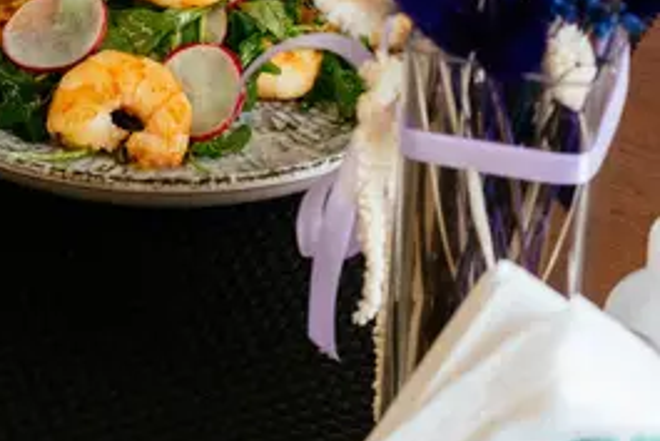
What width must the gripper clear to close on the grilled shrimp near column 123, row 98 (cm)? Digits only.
5.5

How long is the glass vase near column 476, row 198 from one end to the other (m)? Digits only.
0.142

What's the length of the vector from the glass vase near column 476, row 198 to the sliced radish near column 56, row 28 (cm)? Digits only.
34.7

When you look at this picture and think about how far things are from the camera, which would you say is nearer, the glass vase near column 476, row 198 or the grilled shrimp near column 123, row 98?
glass vase

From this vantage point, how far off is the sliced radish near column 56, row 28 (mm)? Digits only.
1336

